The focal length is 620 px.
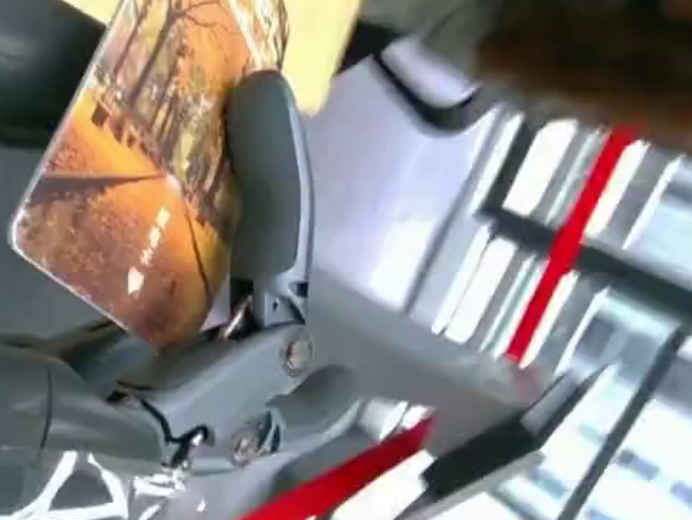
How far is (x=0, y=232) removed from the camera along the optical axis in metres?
1.11

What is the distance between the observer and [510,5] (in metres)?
0.71

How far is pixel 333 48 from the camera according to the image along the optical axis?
574 mm

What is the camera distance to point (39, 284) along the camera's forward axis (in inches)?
49.36
